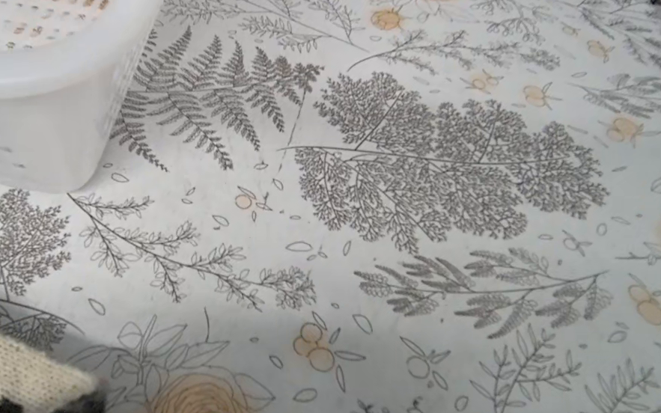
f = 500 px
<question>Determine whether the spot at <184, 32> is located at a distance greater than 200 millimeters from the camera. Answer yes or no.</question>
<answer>Yes</answer>
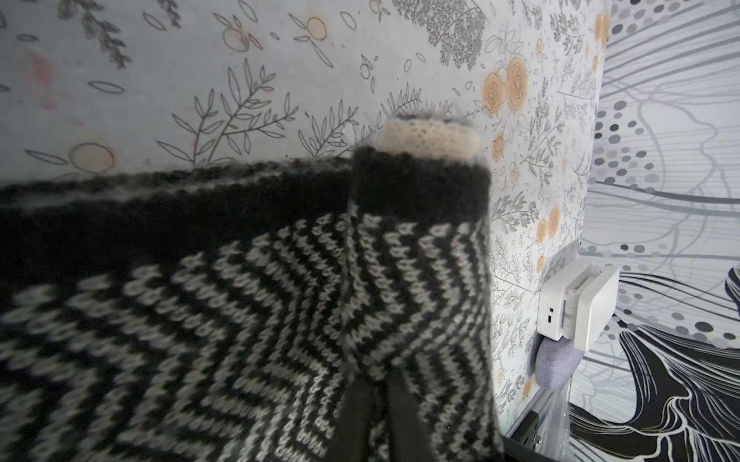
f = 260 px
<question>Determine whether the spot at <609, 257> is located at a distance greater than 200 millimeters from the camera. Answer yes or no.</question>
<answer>Yes</answer>
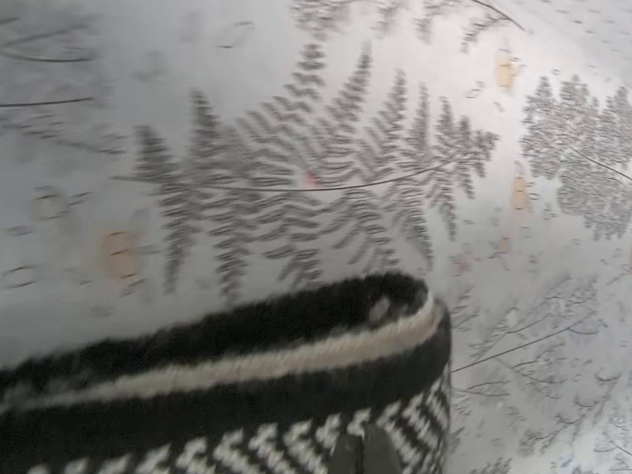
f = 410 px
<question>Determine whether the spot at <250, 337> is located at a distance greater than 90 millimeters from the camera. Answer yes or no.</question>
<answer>Yes</answer>
